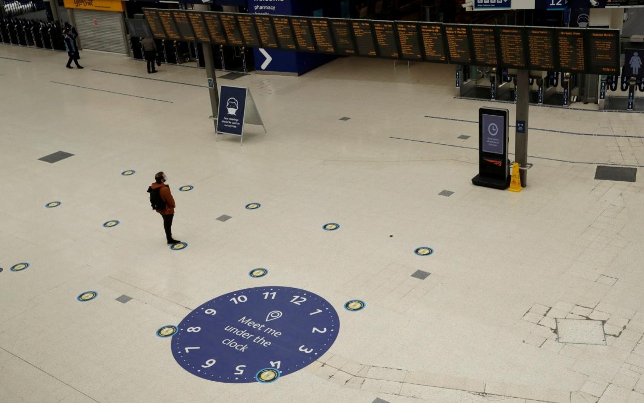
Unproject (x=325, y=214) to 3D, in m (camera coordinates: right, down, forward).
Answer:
(0.06, 0.21, 10.84)

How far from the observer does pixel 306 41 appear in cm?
1299

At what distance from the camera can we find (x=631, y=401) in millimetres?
6391

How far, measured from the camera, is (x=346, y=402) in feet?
22.1

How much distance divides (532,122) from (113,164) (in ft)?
29.3

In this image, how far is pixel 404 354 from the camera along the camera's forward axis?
736 centimetres

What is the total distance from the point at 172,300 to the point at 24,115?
37.3ft

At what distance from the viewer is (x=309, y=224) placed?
34.6ft

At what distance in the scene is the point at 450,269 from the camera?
352 inches

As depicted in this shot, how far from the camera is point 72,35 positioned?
22188mm

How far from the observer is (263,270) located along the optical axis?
9336 mm

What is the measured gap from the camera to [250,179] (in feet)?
41.1

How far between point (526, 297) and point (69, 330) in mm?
5742

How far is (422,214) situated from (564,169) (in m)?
3.04

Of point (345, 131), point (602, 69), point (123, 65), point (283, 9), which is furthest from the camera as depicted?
point (123, 65)

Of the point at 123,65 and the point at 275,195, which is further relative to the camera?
the point at 123,65

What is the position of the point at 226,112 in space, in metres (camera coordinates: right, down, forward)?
(-2.10, -1.94, 14.48)

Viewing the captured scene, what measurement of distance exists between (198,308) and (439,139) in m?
7.00

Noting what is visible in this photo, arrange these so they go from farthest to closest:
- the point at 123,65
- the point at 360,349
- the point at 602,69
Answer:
the point at 123,65
the point at 602,69
the point at 360,349

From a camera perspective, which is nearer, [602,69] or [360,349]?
[360,349]

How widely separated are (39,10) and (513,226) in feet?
97.1

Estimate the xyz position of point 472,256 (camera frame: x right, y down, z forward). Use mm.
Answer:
(2103, 767, 9242)

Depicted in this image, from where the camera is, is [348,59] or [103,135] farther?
[348,59]
